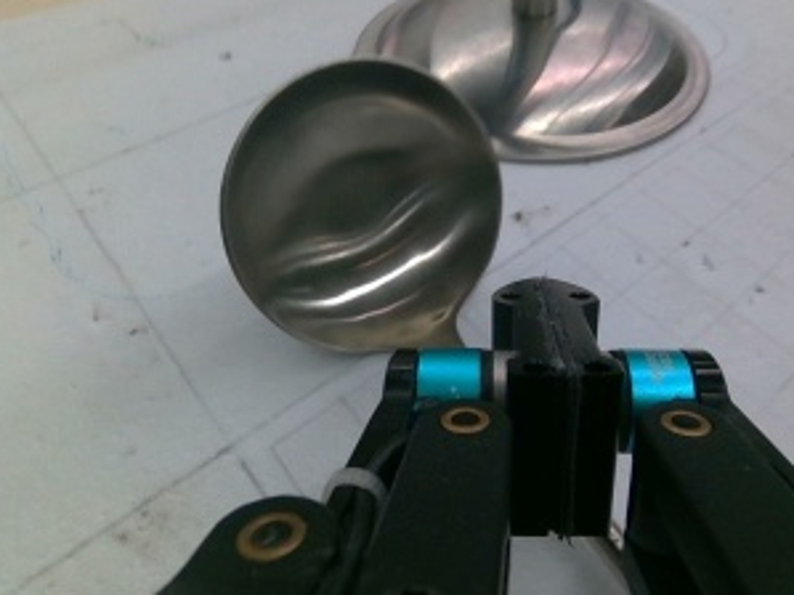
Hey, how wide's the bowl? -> 65mm.
